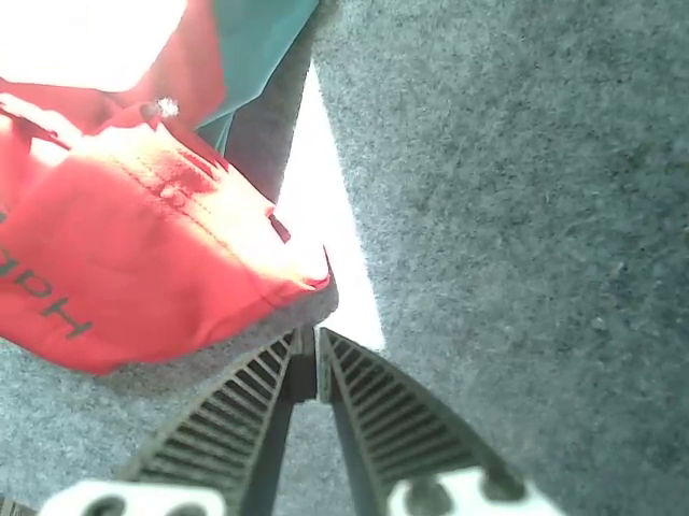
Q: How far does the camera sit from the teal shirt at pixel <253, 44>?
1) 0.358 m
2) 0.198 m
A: 2)
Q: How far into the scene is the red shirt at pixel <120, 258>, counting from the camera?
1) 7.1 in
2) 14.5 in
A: 1)
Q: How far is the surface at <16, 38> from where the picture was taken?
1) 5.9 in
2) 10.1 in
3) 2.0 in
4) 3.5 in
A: 1)
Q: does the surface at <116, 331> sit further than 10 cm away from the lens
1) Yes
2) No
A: 1)
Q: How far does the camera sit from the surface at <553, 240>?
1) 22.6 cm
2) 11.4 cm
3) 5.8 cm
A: 1)
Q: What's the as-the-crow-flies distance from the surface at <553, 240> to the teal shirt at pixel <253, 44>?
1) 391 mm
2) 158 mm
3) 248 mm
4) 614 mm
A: 2)
